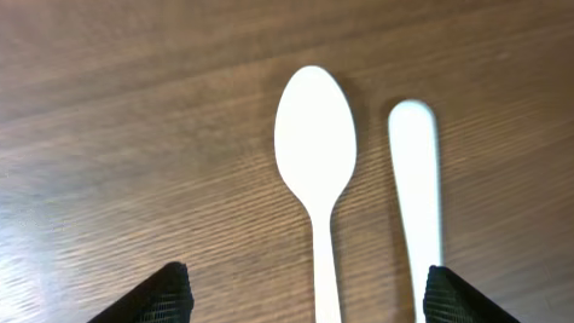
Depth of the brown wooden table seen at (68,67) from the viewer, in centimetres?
19.8 centimetres
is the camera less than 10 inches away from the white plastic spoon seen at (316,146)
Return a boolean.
true
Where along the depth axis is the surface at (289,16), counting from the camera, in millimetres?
201 millimetres
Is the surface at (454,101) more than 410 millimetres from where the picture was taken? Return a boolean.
false
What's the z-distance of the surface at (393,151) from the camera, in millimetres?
190 millimetres
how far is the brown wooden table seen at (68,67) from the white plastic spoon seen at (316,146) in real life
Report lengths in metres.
0.130 metres
